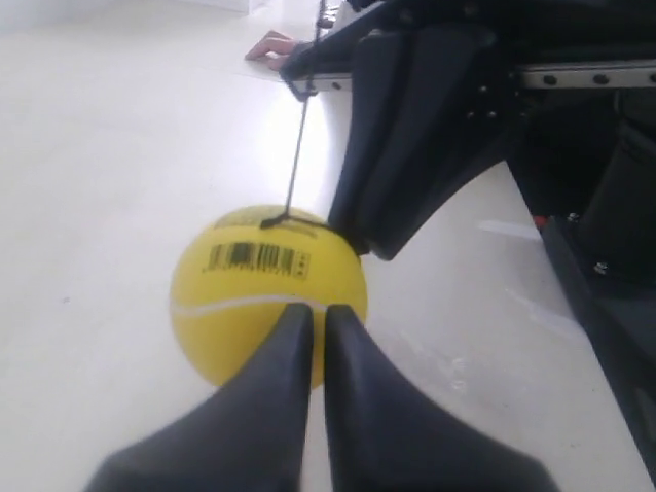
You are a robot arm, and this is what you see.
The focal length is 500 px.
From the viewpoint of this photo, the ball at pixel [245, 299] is 11.6 cm away.
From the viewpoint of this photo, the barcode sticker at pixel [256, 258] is 11.8 cm away.
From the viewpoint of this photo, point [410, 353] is 32.4 cm away.
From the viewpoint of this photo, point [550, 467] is 27.3 cm away.
